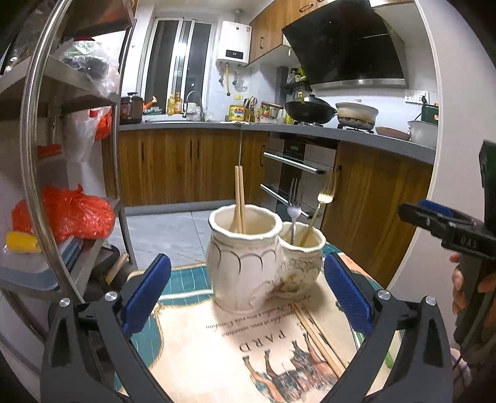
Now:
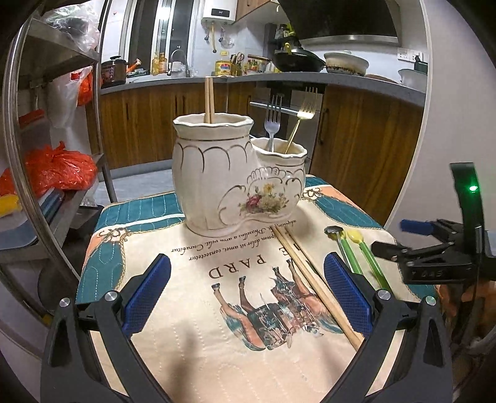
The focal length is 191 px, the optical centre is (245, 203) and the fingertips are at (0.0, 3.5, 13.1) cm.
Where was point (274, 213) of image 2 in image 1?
[293, 293]
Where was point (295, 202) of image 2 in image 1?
[312, 281]
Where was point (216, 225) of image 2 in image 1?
[245, 307]
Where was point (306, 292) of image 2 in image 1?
[318, 359]
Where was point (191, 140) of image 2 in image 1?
[229, 246]
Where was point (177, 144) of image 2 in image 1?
[214, 244]
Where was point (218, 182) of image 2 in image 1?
[251, 281]
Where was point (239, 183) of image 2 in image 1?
[268, 279]
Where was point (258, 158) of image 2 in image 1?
[283, 253]
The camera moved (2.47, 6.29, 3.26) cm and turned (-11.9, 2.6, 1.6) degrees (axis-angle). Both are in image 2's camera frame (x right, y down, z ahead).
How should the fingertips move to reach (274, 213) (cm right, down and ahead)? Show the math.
Same point in image 1: (293, 293)
Lens distortion: too large to triangulate
Depth by eye ≈ 24.7 cm
Right of the camera = (x - centre x) * depth / focal length = (274 - 245) * 24.7 / 191 = 3.8 cm
Down from the camera = (y - centre y) * depth / focal length = (213 - 203) * 24.7 / 191 = 1.3 cm
From the fingertips = (right, down, depth) - fingertips = (3.8, 1.3, 24.7) - (0.0, 3.5, 13.1) = (3.8, -2.2, 11.6) cm
Would closing now pinch that exact spot? no
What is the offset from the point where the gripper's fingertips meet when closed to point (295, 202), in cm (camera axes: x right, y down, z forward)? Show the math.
Same point in image 1: (312, 281)
Lens distortion: too large to triangulate
Depth by eye ≈ 24.7 cm
Right of the camera = (x - centre x) * depth / focal length = (295 - 245) * 24.7 / 191 = 6.5 cm
Down from the camera = (y - centre y) * depth / focal length = (202 - 203) * 24.7 / 191 = -0.1 cm
From the fingertips = (right, down, depth) - fingertips = (6.5, -0.1, 24.7) - (0.0, 3.5, 13.1) = (6.5, -3.6, 11.6) cm
Would closing now pinch that exact spot? no
